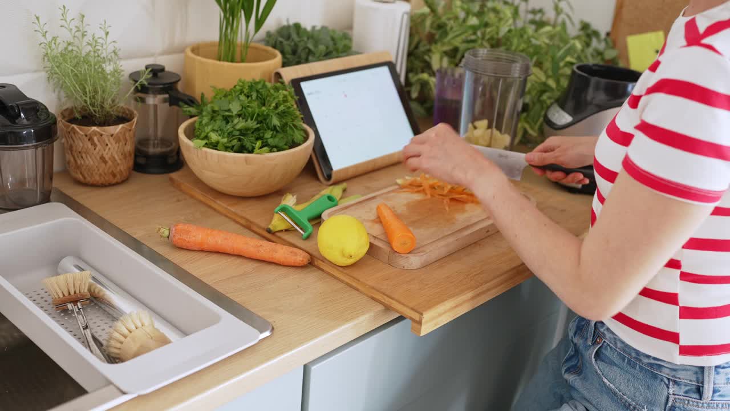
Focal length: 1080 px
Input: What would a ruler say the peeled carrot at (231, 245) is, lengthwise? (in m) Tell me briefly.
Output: 0.22 m or so.
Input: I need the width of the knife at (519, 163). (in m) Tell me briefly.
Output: Maybe 0.04 m.
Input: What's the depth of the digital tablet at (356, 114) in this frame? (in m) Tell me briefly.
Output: 1.86 m or so.
